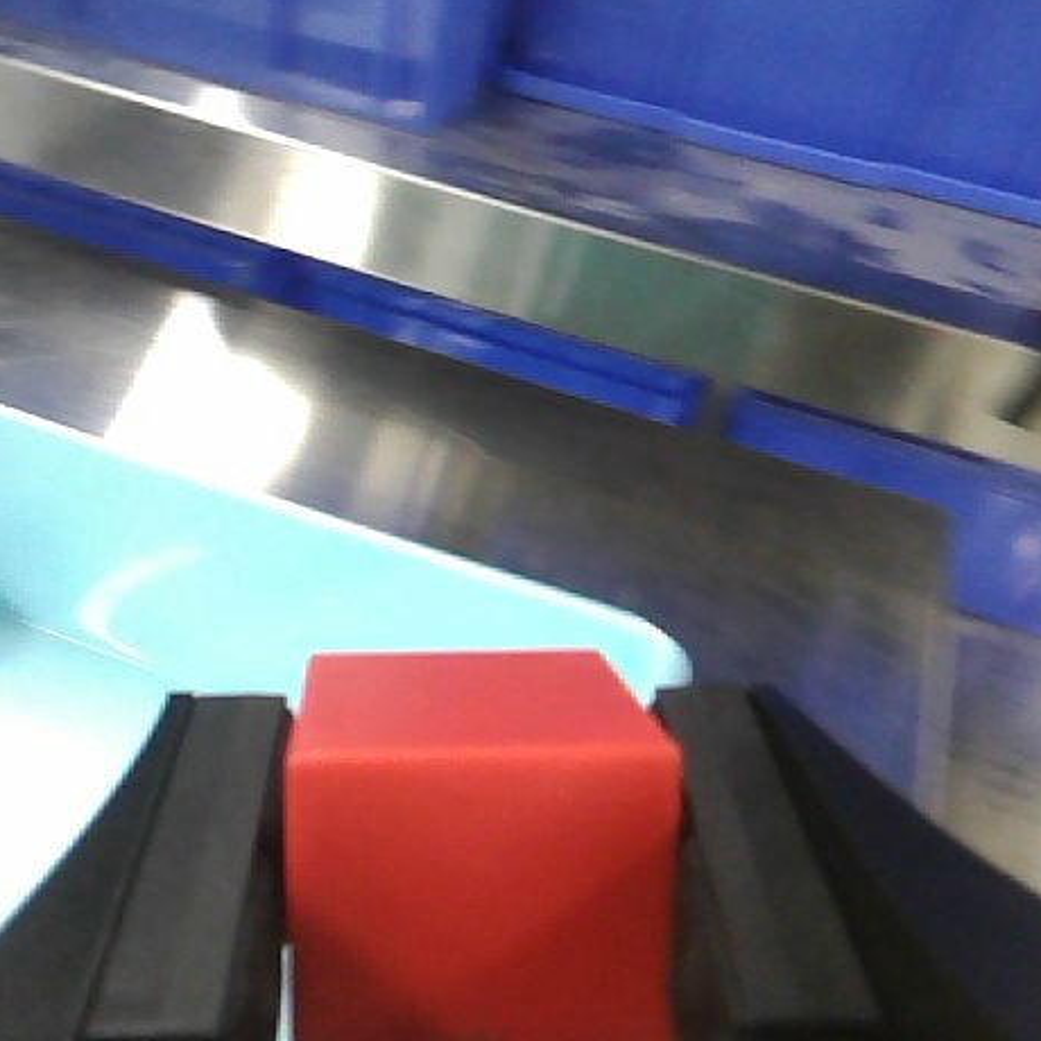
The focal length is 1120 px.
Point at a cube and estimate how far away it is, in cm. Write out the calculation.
Position in the image: (483, 802)
Endpoints: (288, 846), (675, 846)
Size in pixels = 675 − 288 = 387 px
Real size ≈ 3.4 cm
Distance from the camera = focal length × real size / size in pixels = 1120 × 3.4 / 387 = 9.8 cm
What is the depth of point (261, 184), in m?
0.570
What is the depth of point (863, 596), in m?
0.513
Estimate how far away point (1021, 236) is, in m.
0.612
